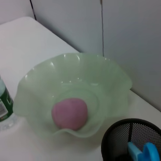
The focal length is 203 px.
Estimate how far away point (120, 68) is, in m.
0.416
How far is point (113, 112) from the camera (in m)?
0.385
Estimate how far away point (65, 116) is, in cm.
34.6
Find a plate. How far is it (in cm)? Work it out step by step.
Location: (115, 80)
Opposite edges: (16, 91), (128, 98)
Apparent size = sqrt((128 - 16)^2 + (98 - 91)^2) = 112 px
Real size ≈ 21.0 cm
Distance from the camera = focal length * real size / apparent size = 203 * 21.0 / 112 = 38.1 cm
